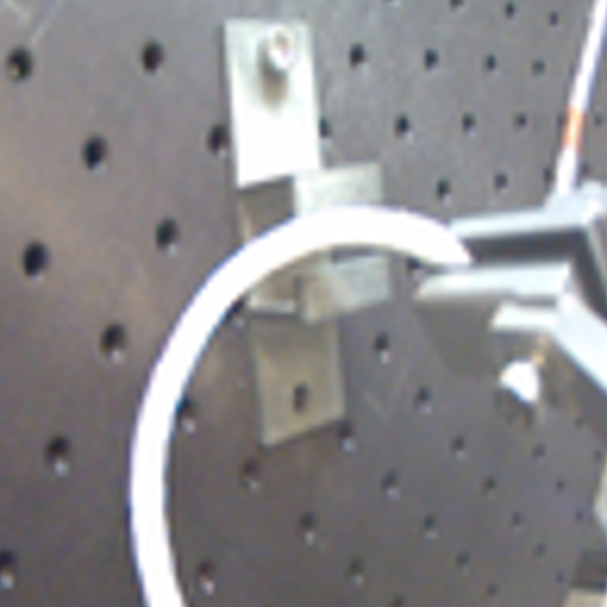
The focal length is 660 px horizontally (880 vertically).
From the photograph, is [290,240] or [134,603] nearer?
[290,240]

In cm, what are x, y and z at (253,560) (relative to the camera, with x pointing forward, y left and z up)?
(17.5, 1.4, -5.3)

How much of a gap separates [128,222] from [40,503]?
0.05 meters

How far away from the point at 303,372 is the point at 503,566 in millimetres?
121

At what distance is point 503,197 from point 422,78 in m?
0.05

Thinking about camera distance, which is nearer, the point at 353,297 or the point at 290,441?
the point at 353,297

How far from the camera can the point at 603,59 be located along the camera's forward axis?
0.954ft

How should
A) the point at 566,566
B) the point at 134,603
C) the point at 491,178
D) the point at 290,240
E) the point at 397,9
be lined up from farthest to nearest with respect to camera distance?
the point at 566,566, the point at 491,178, the point at 397,9, the point at 134,603, the point at 290,240

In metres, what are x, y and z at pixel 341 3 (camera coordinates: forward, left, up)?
(0.191, -0.011, 0.068)

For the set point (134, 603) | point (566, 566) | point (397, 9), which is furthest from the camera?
point (566, 566)

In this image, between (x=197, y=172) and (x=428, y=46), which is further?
(x=428, y=46)

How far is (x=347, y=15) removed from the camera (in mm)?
192

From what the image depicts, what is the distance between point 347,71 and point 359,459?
0.09m

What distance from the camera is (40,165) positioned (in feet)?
0.46

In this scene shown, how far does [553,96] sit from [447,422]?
119 mm

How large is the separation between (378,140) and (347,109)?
0.01 metres

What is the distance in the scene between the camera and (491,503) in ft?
0.78

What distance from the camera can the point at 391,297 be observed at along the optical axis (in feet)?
0.67

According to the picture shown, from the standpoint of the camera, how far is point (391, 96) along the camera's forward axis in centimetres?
20.4

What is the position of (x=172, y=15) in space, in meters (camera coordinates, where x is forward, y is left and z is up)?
(0.158, 0.033, 0.055)

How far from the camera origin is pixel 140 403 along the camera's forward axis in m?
0.16

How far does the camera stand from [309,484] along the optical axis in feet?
0.61

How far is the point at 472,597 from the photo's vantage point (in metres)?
0.23
